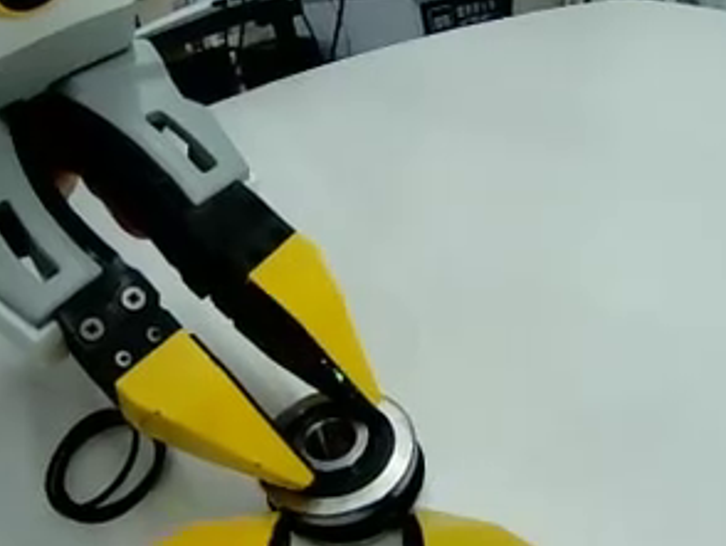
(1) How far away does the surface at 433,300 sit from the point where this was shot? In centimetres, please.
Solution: 19.9
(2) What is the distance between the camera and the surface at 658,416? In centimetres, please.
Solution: 13.3
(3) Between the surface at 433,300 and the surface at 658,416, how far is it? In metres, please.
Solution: 0.095
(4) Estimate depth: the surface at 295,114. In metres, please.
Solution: 0.456
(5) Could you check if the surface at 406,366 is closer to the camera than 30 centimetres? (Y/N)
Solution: Y.
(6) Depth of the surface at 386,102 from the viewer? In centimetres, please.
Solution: 43.3
